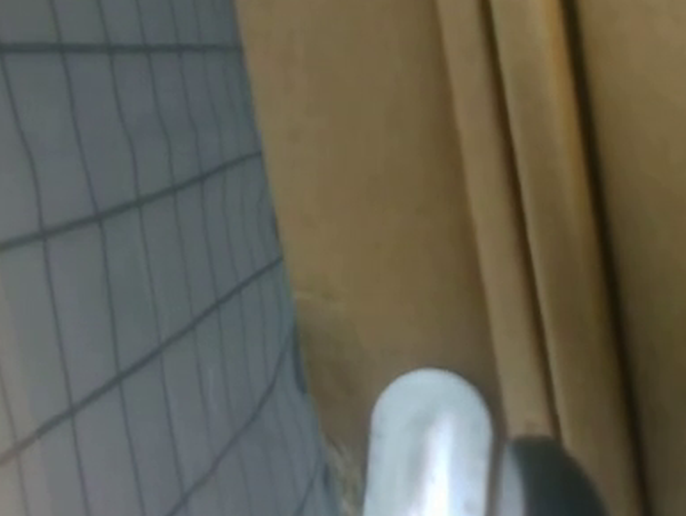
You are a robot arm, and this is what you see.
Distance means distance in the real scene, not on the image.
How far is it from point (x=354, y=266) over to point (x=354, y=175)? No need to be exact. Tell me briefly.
The 3D distance between point (x=354, y=266) and point (x=354, y=175) comes to 1 centimetre.
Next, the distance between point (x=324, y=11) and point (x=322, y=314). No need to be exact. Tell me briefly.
Going straight from point (x=324, y=11) to point (x=322, y=314) covers 4 centimetres.
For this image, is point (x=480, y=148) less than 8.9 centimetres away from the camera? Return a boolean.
false
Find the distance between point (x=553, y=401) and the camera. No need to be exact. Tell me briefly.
The range from the camera to point (x=553, y=401) is 13 centimetres.
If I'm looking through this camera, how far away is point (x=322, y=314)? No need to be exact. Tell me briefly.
Point (x=322, y=314) is at a depth of 14 centimetres.
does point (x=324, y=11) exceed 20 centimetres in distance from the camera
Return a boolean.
false
